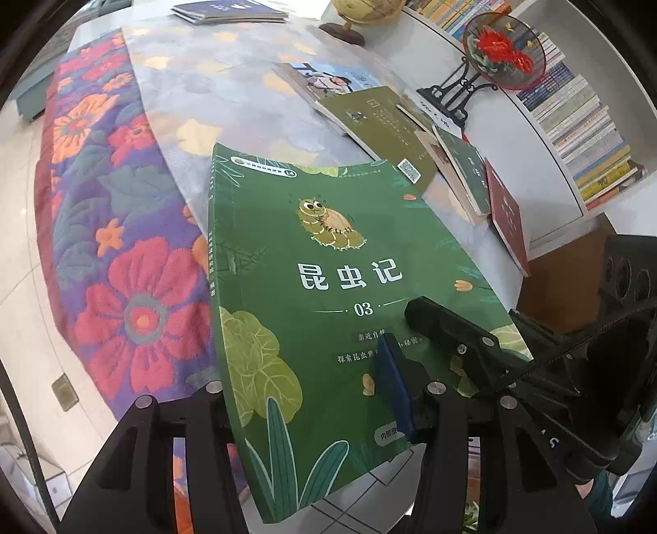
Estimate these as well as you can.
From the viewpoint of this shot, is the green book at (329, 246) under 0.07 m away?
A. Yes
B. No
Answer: B
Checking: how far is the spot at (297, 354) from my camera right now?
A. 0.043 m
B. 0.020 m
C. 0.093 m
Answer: C
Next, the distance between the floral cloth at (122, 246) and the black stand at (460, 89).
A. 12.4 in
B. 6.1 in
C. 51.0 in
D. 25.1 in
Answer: D
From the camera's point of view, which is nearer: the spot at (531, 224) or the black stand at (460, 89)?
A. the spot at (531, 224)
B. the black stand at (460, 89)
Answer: B
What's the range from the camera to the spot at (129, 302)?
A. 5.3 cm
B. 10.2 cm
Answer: B
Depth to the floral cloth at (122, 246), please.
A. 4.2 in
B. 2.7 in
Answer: A
